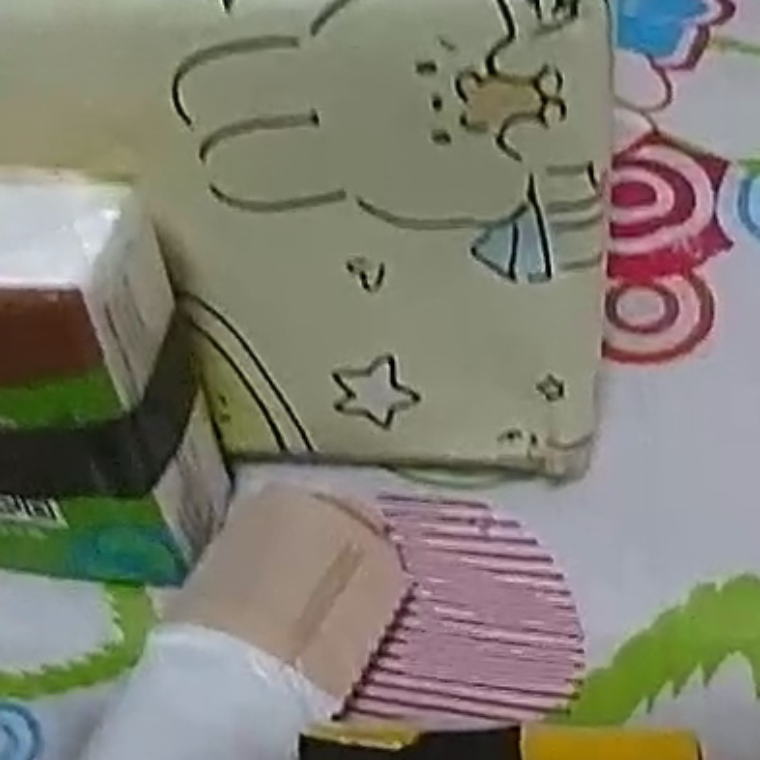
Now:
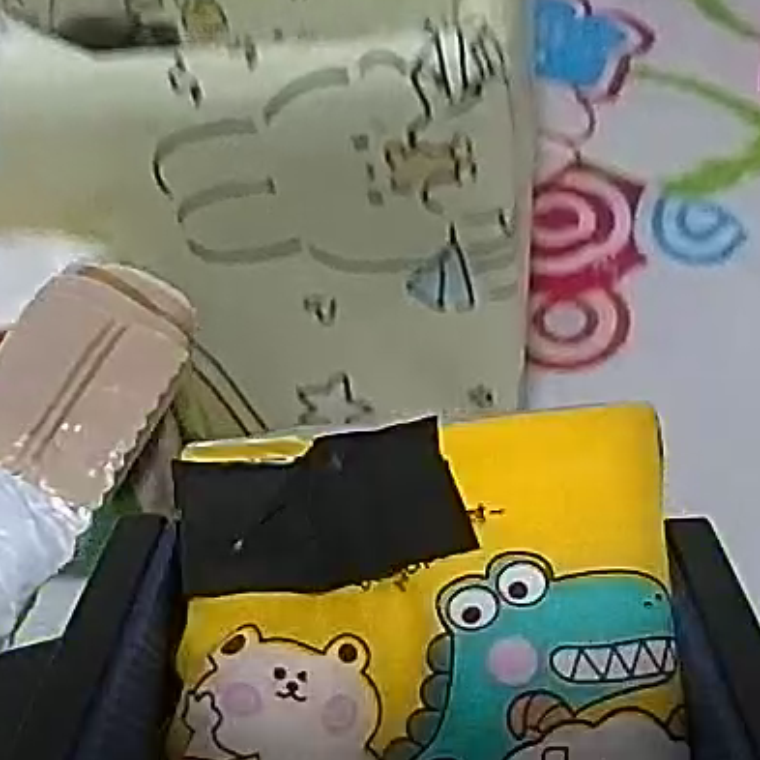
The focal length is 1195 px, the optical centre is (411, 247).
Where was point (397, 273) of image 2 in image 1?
[461, 234]
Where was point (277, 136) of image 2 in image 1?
[325, 54]
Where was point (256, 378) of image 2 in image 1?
[285, 355]
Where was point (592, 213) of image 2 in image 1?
[671, 190]
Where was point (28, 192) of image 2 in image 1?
[21, 117]
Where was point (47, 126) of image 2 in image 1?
[47, 36]
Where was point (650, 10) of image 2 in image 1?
out of view
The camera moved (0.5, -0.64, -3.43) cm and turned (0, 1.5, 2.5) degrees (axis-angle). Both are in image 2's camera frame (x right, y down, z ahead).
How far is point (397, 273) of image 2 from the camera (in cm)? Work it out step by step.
In image 1: (461, 234)
Lens distortion: small
Without the rotation = (461, 234) rotated by (0, -1.5, -2.5) degrees = (429, 233)
Parallax in y = 233 - 273 = -40 px
Pixels from centre = 233 - 247 = -14 px
Depth = (focal length * move down - pixels from centre * move ahead) / parallax = (1195 * (-0.64) - (-14) * (-3.43)) / (-40) = (-764.8 - 48.02) / (-40) = -812.82 / (-40) = 20.3 cm
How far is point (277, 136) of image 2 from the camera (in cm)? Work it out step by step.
In image 1: (325, 54)
Lens distortion: small
Without the rotation = (325, 54) rotated by (0, -1.5, -2.5) degrees = (285, 58)
Parallax in y = 58 - 136 = -78 px
Pixels from centre = 58 - 247 = -189 px
Depth = (focal length * move down - pixels from centre * move ahead) / parallax = (1195 * (-0.64) - (-189) * (-3.43)) / (-78) = (-764.8 - 648.27) / (-78) = -1413.07 / (-78) = 18.1 cm
